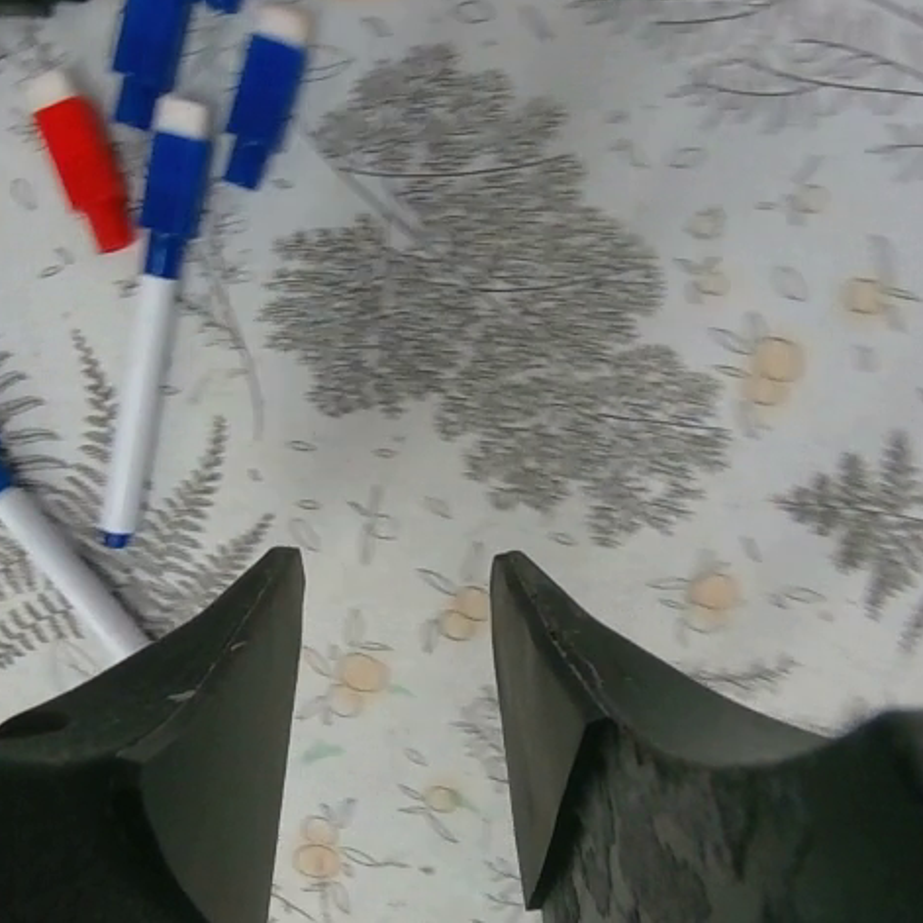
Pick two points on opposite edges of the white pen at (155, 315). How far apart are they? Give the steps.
Real size ≈ 11.0 cm
Edge pixels: (122, 545), (187, 101)
Size in pixels = √((187 - 122)² + (545 - 101)²) = 449 px
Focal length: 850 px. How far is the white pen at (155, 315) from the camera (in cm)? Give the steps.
Depth = focal length · real size / size in pixels = 850 · 11.0 / 449 = 20.8 cm
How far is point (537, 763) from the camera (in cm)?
9.7
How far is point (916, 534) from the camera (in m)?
0.21
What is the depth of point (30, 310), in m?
0.22
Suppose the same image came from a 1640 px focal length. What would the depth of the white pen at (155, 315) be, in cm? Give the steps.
Depth = focal length · real size / size in pixels = 1640 · 11.0 / 449 = 40.2 cm
